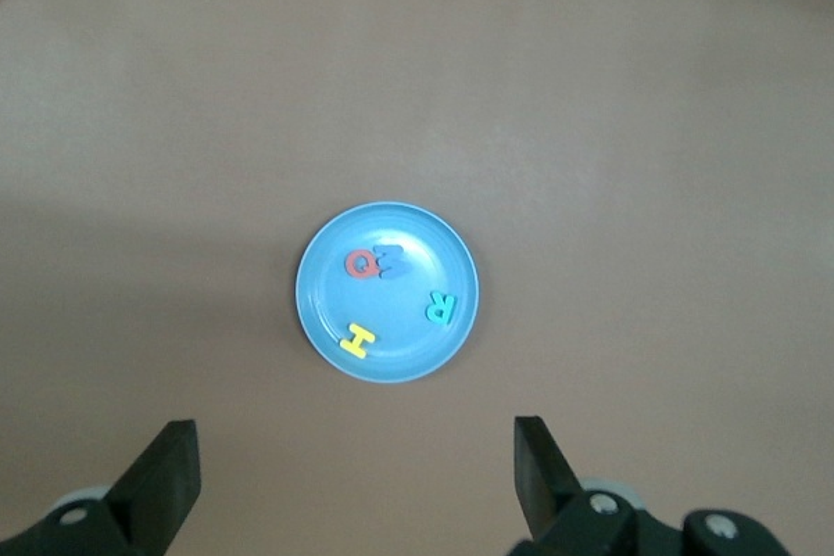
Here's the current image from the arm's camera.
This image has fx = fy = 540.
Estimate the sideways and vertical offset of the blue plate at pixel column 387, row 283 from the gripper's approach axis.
Go 0.9 cm to the right and 5.0 cm down.
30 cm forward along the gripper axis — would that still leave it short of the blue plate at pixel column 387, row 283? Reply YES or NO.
YES
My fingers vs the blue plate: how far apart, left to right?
Best guess: 0.9 cm to the right.
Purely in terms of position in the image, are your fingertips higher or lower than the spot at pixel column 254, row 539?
In the image, the fingertips appear higher than the spot at pixel column 254, row 539.
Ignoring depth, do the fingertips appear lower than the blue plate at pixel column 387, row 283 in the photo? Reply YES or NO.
YES.
